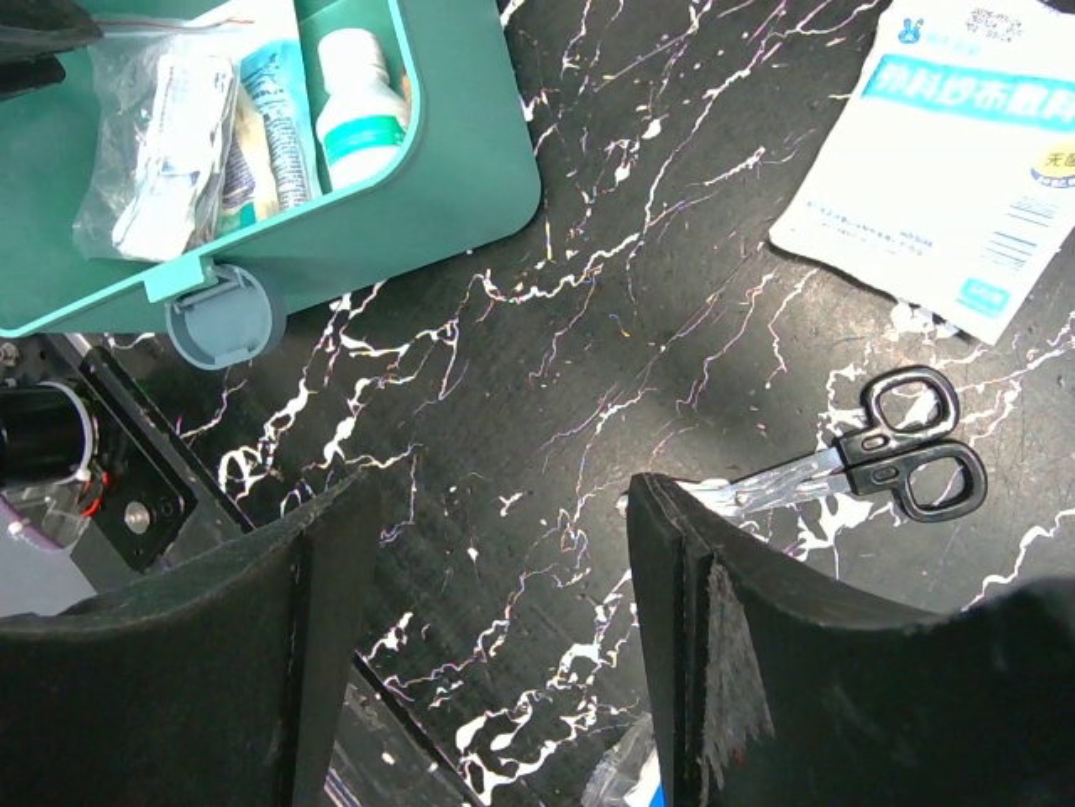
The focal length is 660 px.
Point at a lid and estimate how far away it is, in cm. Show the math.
Location: (353, 58)
Edges: (321, 64), (382, 51)
Apparent size = sqrt((382 - 321)^2 + (64 - 51)^2) = 62 px
Physical size ≈ 2.9 cm
Distance from the camera = focal length * physical size / apparent size = 660 * 2.9 / 62 = 30.9 cm
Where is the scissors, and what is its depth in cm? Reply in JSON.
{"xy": [879, 458], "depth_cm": 26.5}
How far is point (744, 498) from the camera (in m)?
0.285
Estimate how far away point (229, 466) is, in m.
0.388
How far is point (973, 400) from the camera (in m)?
0.255
